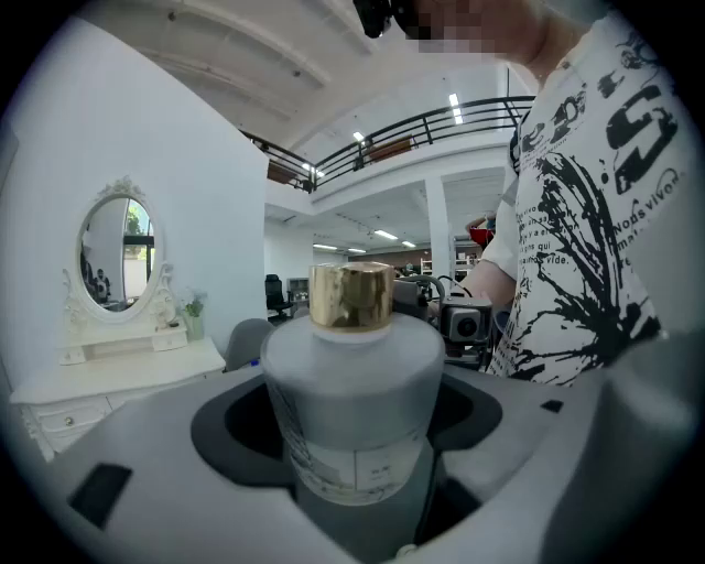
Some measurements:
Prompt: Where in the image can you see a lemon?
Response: not in this picture

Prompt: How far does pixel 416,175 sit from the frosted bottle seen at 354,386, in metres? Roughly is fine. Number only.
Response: 2.9

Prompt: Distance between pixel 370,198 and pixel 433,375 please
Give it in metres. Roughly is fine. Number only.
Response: 3.3

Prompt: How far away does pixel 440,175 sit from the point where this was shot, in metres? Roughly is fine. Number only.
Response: 2.0

